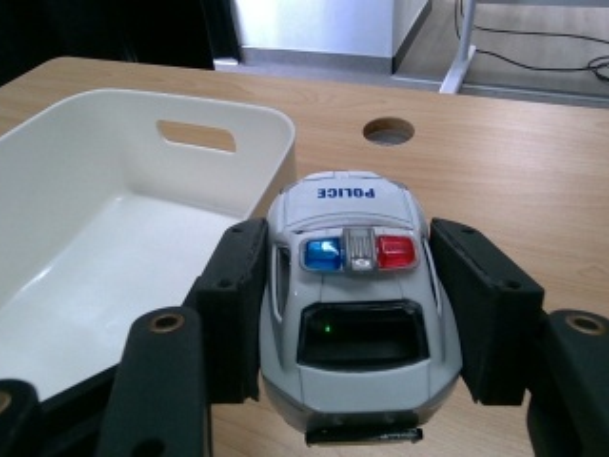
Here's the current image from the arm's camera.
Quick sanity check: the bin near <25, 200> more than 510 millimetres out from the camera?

No

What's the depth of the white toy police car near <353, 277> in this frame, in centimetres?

8.4 centimetres

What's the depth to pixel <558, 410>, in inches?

2.5 inches

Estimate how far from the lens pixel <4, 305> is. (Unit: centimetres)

29.6 centimetres

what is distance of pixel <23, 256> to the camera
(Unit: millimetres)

305 millimetres

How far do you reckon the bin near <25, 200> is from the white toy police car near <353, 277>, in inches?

11.9 inches

